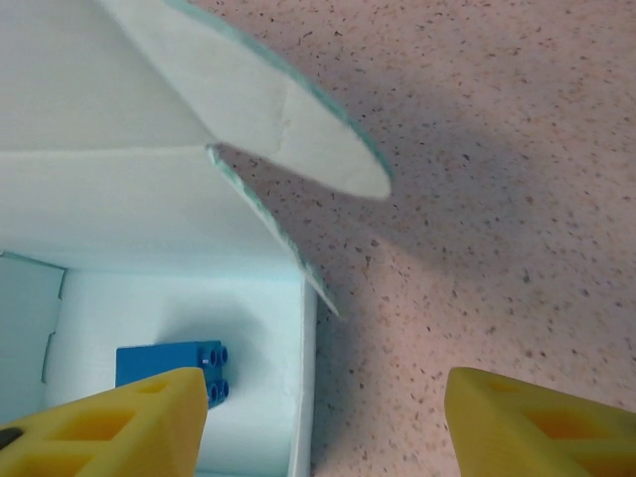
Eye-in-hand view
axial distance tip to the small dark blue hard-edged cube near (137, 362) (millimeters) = 63
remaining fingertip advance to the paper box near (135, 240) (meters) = 0.061
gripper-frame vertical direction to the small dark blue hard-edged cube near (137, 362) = down
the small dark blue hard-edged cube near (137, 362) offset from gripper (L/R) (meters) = 0.083 to the left
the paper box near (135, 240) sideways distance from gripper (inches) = 2.7 to the left
